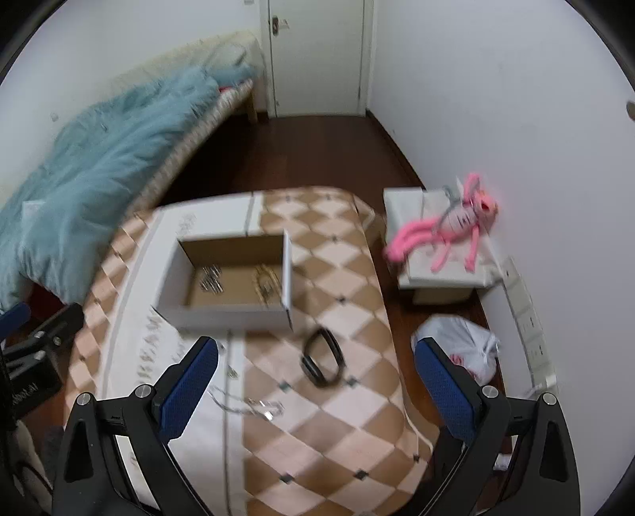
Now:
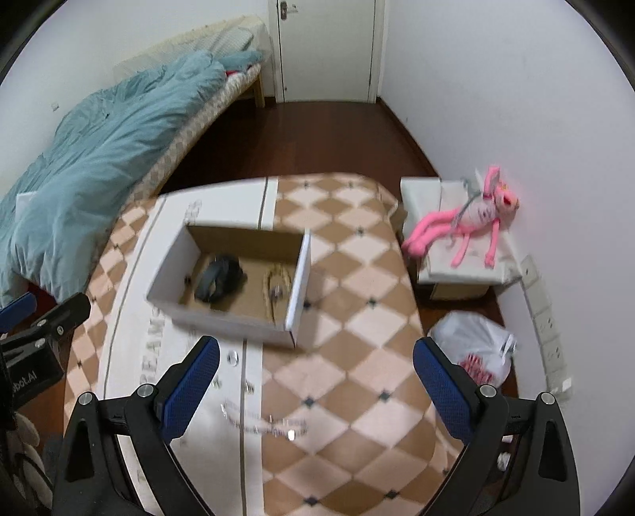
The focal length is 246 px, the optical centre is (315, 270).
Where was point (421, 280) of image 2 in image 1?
[402, 285]
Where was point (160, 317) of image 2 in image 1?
[157, 315]
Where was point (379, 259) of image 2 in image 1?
[351, 263]
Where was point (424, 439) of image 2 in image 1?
[390, 424]
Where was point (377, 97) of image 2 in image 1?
[366, 110]
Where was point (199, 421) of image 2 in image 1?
hidden
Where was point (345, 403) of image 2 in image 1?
[316, 387]
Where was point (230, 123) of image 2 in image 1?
[224, 138]
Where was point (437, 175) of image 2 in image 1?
[421, 185]
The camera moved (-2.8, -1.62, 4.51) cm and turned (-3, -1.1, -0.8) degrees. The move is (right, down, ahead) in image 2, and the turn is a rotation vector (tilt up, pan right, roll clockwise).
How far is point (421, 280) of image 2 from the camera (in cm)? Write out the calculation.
Match in image 1: (402, 285)
Lens distortion: too large to triangulate
Estimated depth ≈ 62.8 cm
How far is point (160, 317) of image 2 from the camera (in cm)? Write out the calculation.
Match in image 1: (157, 315)
Lens distortion: too large to triangulate
Estimated depth ≈ 29.3 cm
